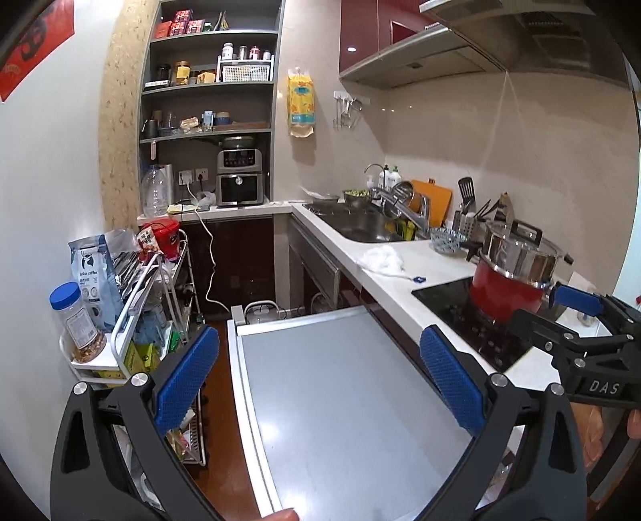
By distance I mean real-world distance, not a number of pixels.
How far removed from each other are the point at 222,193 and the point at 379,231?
923 mm

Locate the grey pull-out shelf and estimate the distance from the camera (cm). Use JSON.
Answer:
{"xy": [341, 401], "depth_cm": 41.4}

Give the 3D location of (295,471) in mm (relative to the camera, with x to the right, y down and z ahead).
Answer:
(-35, 326, 278)

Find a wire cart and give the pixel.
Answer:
(160, 289)

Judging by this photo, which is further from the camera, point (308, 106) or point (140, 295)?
point (308, 106)

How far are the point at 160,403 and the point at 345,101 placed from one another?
1.562 meters

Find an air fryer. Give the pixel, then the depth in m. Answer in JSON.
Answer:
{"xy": [239, 176], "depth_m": 1.208}

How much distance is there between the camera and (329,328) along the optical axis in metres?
0.613

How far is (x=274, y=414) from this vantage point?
0.379m

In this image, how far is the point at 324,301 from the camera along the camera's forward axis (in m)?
1.469

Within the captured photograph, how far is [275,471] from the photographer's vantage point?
276 millimetres

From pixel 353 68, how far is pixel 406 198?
0.765 m

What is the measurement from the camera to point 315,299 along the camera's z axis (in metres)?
1.579

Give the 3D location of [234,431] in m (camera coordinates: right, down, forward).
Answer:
(-0.389, 0.793, 0.905)

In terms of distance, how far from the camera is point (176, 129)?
3.517 feet

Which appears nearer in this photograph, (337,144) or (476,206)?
(476,206)

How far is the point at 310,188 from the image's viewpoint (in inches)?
55.95

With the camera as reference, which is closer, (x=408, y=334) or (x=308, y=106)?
(x=408, y=334)

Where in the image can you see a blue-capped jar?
[76, 321]

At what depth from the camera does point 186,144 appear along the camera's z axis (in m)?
1.252

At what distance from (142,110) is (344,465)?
1.669m
